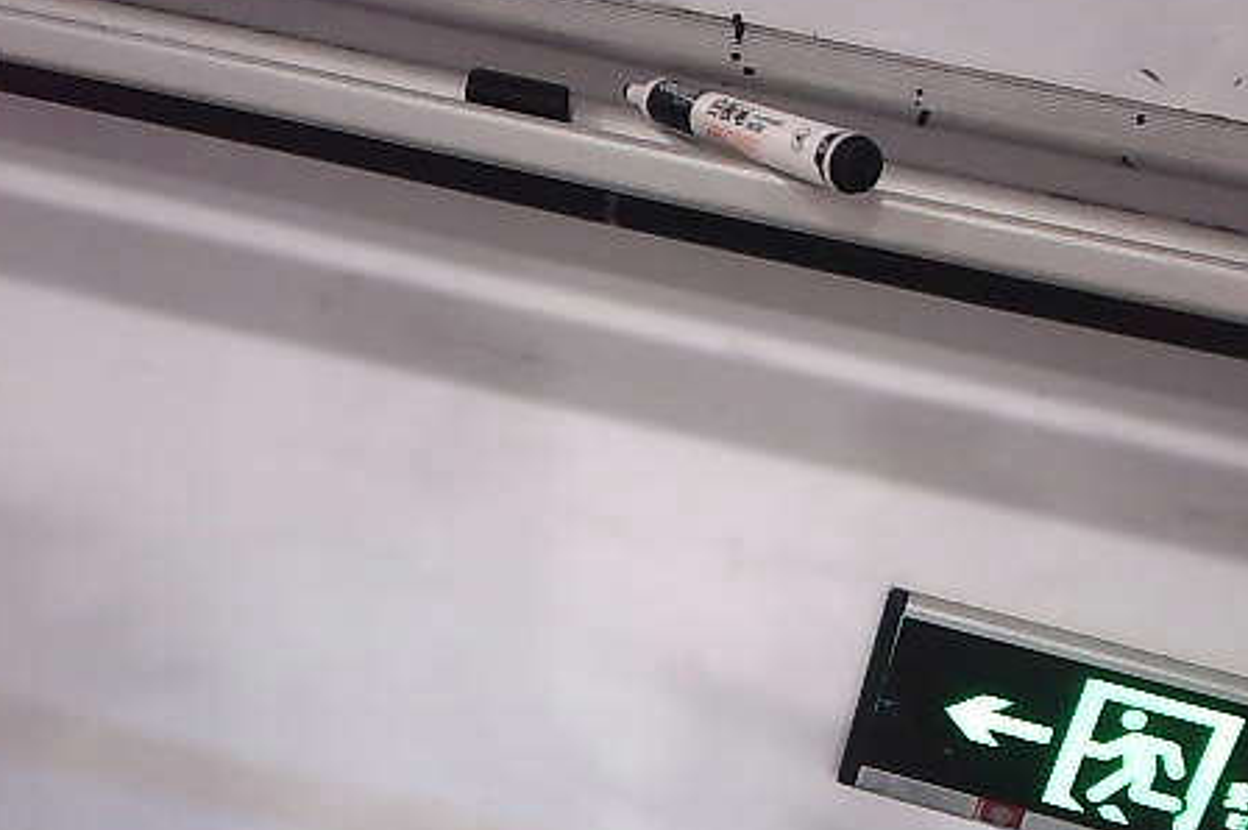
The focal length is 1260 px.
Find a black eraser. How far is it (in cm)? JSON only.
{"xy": [488, 87], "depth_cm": 41.7}
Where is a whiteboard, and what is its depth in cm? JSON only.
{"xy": [366, 569], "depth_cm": 91.7}
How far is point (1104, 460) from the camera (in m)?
0.80
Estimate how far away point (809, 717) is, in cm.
91.3
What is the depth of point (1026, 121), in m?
0.42
